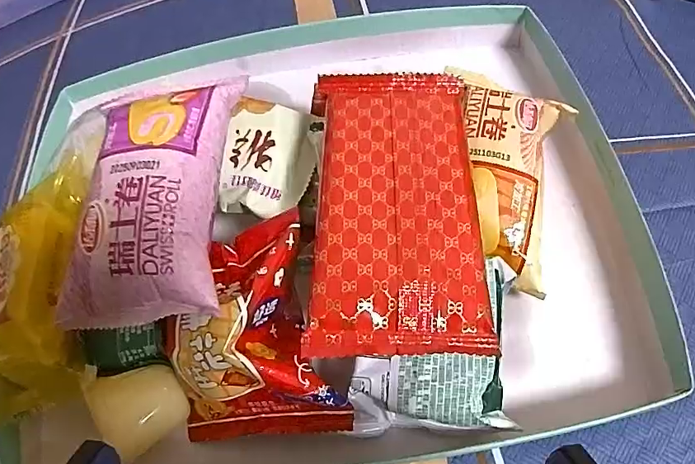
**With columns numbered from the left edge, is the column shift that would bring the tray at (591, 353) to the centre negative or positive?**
Negative.

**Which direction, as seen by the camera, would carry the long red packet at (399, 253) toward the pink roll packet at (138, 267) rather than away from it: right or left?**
Left.

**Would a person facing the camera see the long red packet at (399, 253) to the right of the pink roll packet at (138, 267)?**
No.

